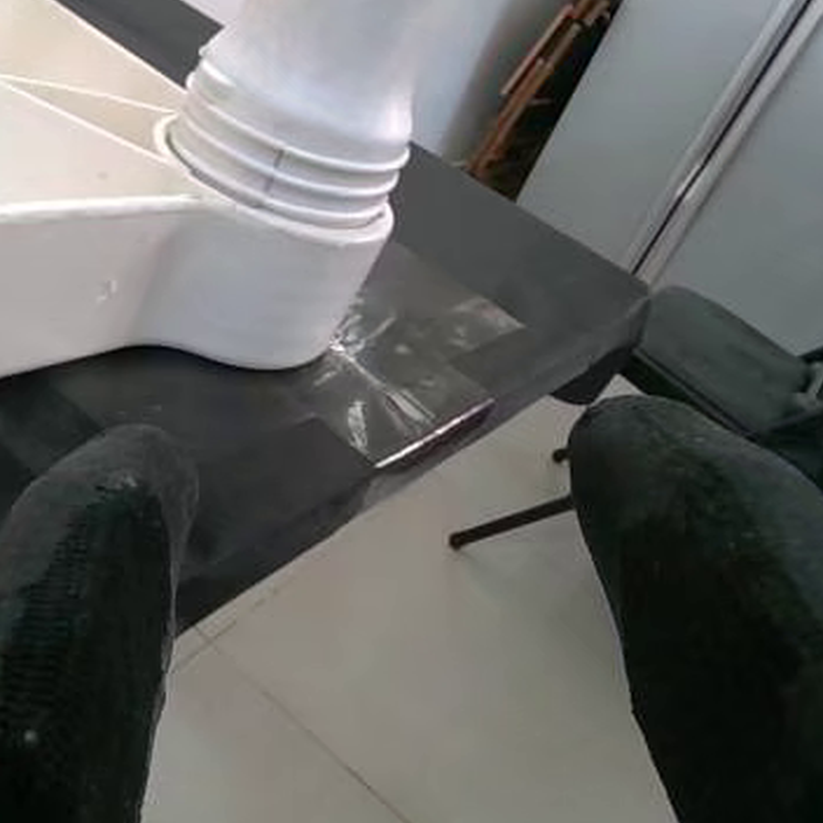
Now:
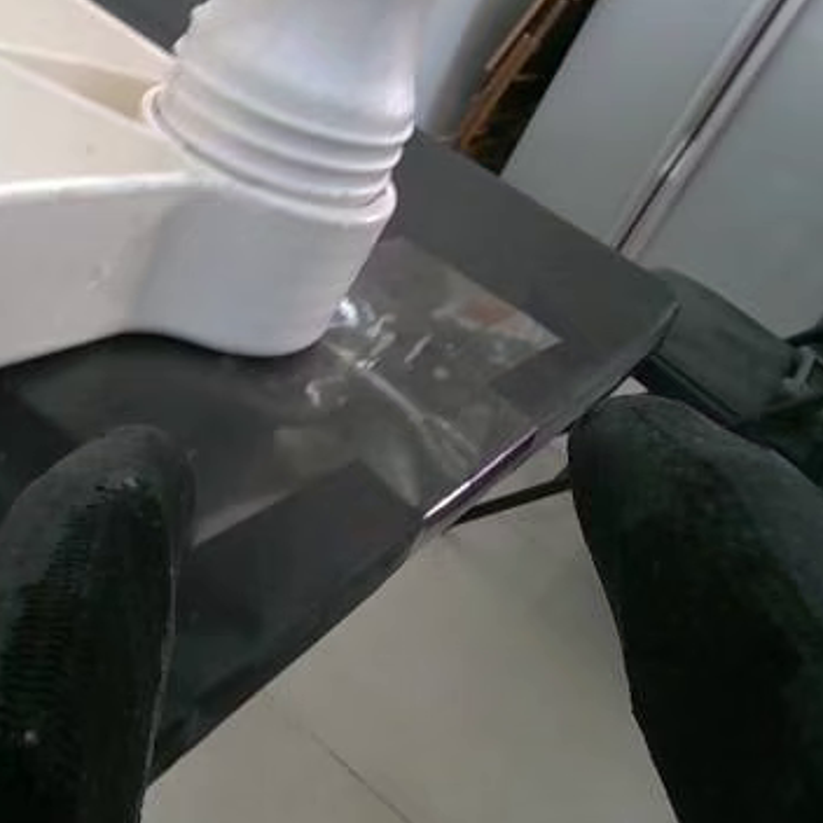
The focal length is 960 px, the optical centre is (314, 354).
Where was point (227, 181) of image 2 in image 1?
[231, 203]
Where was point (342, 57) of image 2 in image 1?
[336, 90]
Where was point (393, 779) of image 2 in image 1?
[410, 793]
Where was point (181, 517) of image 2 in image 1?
on the gripper
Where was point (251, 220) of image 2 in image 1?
[256, 237]
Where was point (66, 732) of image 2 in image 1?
on the gripper
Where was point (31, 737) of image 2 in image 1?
on the gripper
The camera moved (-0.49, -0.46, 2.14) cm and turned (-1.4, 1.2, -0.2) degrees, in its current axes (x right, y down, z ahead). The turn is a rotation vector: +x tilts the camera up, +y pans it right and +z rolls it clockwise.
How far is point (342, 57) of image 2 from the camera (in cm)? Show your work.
Same point in image 1: (336, 90)
Lens distortion: small
Without the rotation = (336, 90) rotated by (1.4, -1.2, 0.2) degrees = (317, 65)
Shift in x = 317 - 342 = -25 px
Pixels from centre = 317 - 314 = 3 px
Depth = (focal length * move right - pixels from centre * move ahead) / shift = (960 * (-0.49) - 3 * 2.14) / (-25) = (-470.4 - 6.42) / (-25) = -476.82 / (-25) = 19.1 cm
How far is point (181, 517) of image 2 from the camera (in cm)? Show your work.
Same point in image 1: it moves with the camera, so can't triangulate
Depth by eye ~ 9.9 cm
